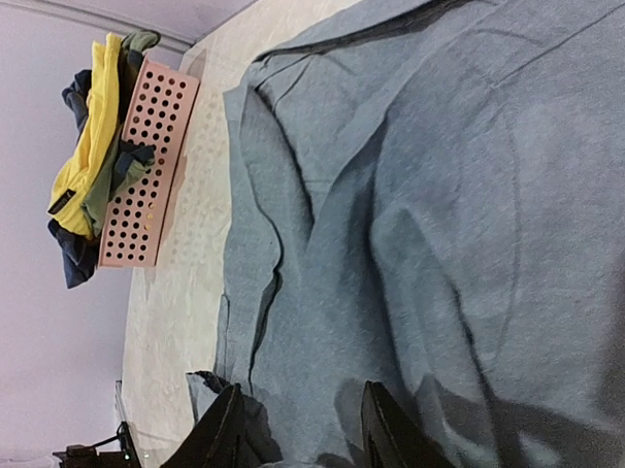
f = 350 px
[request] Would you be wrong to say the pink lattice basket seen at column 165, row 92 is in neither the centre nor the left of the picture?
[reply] Yes
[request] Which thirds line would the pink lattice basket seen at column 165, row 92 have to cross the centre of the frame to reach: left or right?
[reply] Right
